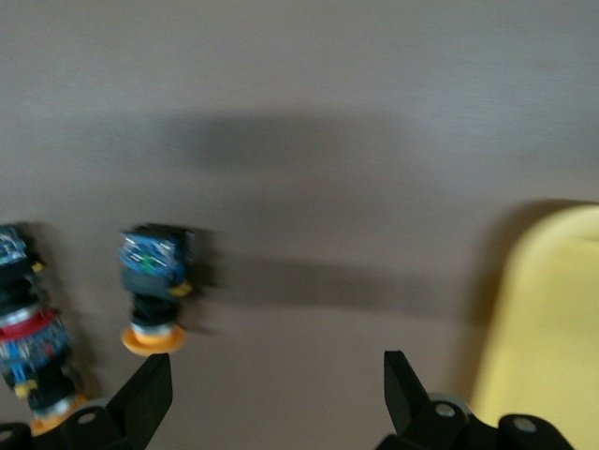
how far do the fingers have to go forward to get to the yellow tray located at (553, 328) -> 5 cm forward.
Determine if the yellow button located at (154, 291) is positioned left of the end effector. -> Yep.
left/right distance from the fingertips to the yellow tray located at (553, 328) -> Something like 16 cm to the right.
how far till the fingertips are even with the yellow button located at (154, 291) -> About 6 cm.
